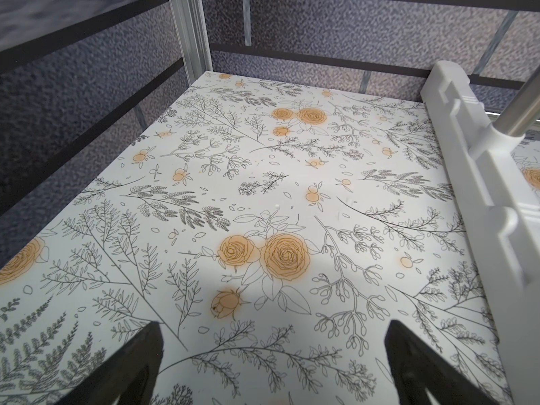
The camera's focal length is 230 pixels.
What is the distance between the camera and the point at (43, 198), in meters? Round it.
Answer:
0.23 meters.
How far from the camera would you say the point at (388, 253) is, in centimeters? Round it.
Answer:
18 centimeters or so.
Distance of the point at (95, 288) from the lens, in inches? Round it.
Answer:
Depth: 6 inches.
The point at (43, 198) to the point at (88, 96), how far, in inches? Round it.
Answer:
About 4 inches, straight-line.
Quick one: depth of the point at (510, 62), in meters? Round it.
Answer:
About 0.31 meters from the camera.
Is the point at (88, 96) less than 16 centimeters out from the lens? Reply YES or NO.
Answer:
NO
